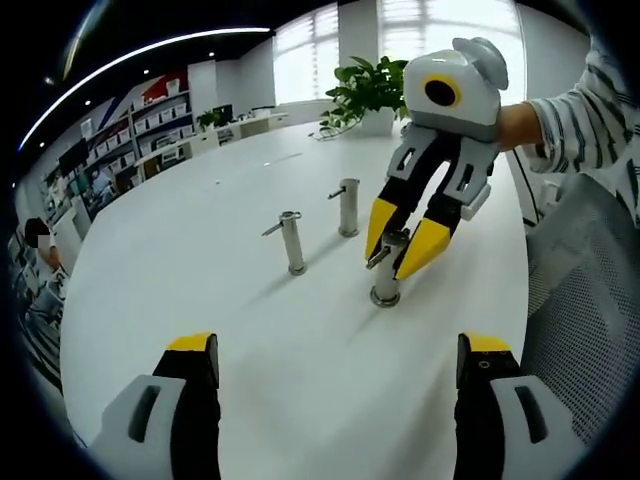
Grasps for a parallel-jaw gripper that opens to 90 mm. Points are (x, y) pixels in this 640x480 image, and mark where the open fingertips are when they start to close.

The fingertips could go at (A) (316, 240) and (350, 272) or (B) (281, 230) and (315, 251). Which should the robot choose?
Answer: B

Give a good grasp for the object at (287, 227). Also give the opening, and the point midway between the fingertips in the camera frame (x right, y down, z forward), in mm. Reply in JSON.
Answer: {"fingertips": [[266, 236], [316, 256]], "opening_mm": 60, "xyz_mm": [-40, 2, 188]}

